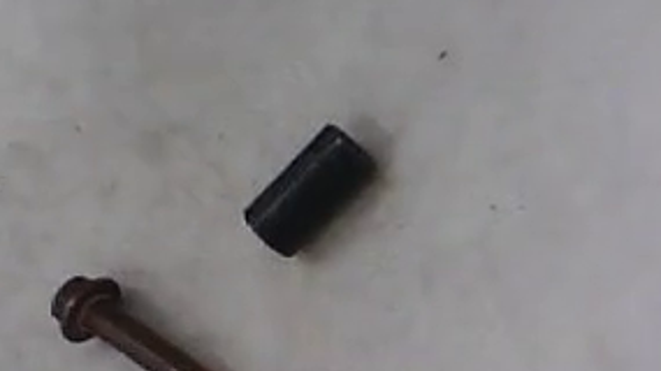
[request] Measure the width of the loose black sleeve from the image.
[reply] It measures about 0.018 m.
[request] Whats the length of the loose black sleeve
[reply] around 0.035 m
